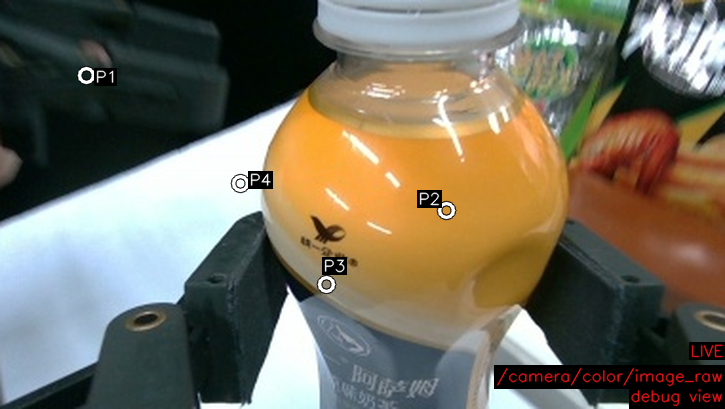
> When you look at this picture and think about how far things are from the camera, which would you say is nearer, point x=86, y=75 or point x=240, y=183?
point x=86, y=75
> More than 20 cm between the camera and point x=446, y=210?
Nope
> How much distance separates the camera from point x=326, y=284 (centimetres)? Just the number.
7.4
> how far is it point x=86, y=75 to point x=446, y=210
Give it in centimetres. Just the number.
13.8
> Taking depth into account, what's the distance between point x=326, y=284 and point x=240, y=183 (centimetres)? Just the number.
27.8
